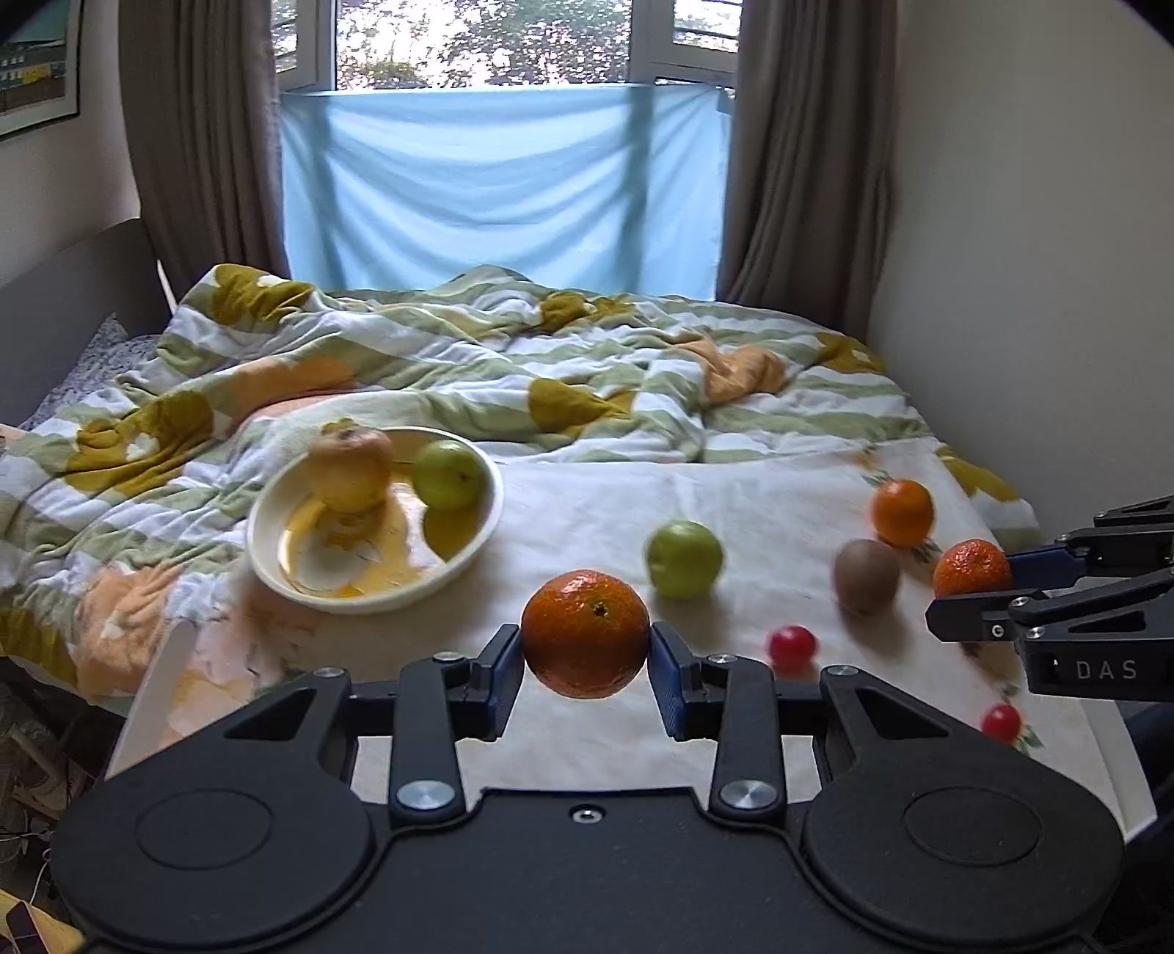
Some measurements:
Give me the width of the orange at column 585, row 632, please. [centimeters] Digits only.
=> 3.3
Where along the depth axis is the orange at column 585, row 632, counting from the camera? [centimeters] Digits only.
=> 13.3
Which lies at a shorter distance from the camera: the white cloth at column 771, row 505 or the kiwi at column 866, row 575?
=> kiwi
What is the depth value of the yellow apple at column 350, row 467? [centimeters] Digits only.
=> 36.4
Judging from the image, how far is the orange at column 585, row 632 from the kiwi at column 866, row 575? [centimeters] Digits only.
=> 27.6
